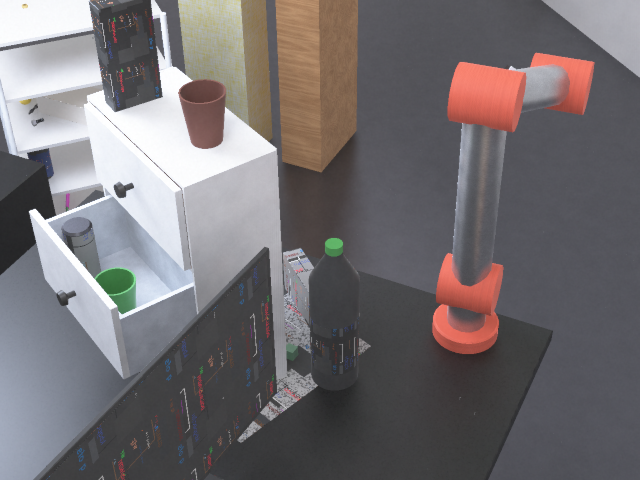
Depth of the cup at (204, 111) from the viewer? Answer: 5.1 ft
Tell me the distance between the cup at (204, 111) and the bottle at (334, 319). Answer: 1.5 ft
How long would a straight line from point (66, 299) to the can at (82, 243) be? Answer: 0.4 ft
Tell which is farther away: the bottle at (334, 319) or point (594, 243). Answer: Point (594, 243)
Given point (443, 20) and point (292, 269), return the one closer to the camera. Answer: Point (292, 269)
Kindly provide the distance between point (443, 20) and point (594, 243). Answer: 5.8 ft
